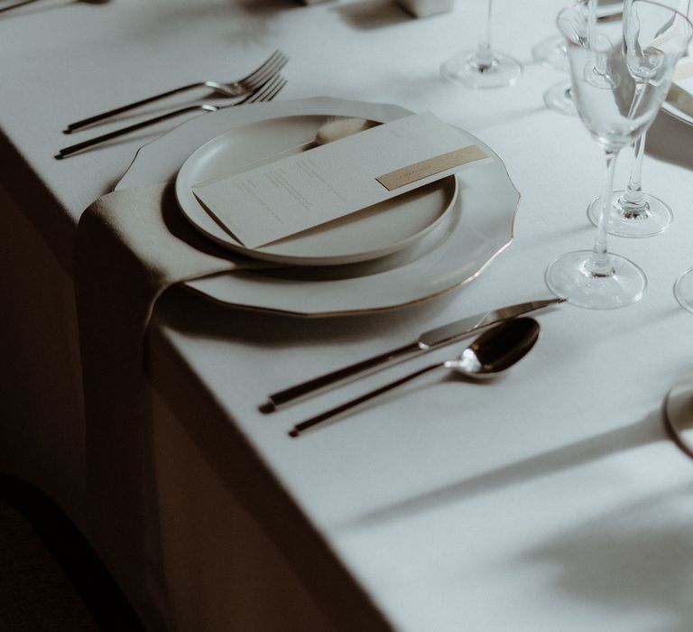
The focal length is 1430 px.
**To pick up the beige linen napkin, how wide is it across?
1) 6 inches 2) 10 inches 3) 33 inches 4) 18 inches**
1)

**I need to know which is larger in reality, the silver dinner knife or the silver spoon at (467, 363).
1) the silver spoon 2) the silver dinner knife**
2)

